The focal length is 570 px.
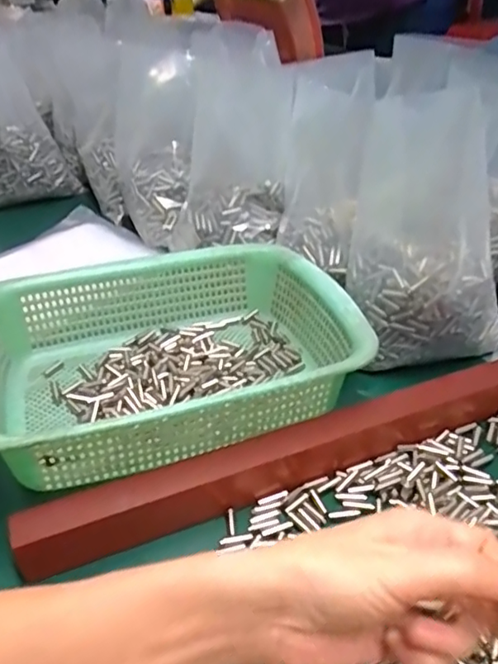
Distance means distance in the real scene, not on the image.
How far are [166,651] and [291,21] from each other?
4.276 feet

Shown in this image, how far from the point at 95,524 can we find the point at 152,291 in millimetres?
254

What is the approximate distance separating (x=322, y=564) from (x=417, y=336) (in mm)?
288

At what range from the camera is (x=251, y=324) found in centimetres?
56.0

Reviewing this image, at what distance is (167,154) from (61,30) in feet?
1.190

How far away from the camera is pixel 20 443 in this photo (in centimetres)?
33.1

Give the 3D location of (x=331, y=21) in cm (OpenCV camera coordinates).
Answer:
(23.3, -87.2, 164.2)

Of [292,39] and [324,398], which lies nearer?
[324,398]

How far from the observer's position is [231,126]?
611 millimetres

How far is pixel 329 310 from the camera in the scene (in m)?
0.471

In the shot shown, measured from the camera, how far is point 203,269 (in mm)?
551

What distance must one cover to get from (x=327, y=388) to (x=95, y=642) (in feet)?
0.776

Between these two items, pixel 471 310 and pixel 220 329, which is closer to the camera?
pixel 471 310

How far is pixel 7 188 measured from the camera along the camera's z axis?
0.802 m

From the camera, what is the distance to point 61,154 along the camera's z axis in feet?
2.798

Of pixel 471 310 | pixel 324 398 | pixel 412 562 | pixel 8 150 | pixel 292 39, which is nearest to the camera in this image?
pixel 412 562

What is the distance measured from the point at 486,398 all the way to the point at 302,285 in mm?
184

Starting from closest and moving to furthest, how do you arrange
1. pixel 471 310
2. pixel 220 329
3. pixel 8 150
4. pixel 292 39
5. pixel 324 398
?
1. pixel 324 398
2. pixel 471 310
3. pixel 220 329
4. pixel 8 150
5. pixel 292 39

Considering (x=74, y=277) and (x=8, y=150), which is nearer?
(x=74, y=277)

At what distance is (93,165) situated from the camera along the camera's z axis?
2.608 feet

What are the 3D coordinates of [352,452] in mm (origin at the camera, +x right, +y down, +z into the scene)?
(77, 89, 420)

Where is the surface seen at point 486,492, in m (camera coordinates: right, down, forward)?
(0.165, 0.111, 0.388)

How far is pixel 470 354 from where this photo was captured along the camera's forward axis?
502mm
